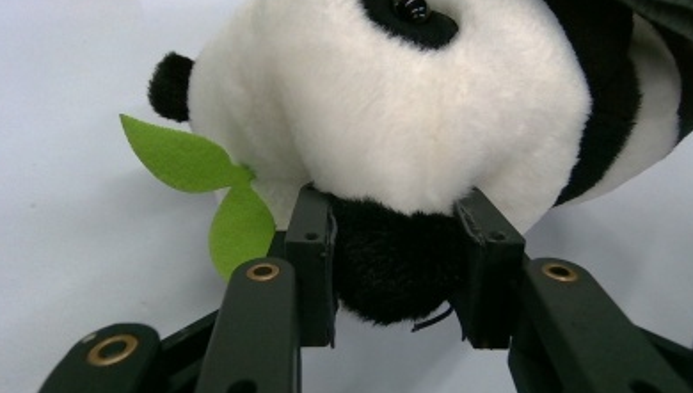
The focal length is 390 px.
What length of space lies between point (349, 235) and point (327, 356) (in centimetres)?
8.0

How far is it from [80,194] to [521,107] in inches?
6.53

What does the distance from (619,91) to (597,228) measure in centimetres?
14.6

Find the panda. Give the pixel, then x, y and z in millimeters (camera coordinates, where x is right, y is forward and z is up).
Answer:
(395, 91), at (13, 102, 28)

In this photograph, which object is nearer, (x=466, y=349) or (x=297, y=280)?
(x=297, y=280)

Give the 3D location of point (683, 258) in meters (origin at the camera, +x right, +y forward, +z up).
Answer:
(0.222, 0.249, -0.041)

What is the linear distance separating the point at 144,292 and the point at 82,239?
3.2 cm

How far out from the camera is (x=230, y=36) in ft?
0.336

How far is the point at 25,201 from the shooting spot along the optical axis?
0.148 meters

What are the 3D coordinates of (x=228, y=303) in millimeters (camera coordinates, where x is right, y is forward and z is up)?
(-19, 61, -17)

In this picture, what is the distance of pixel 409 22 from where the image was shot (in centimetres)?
10.7

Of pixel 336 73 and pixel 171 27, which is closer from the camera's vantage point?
pixel 336 73

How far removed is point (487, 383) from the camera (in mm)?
158

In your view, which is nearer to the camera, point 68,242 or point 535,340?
point 535,340

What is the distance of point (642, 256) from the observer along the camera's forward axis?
23.8 cm

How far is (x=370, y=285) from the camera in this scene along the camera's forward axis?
84 millimetres

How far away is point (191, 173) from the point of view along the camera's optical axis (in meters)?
0.104

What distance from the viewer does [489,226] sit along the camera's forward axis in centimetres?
7.8
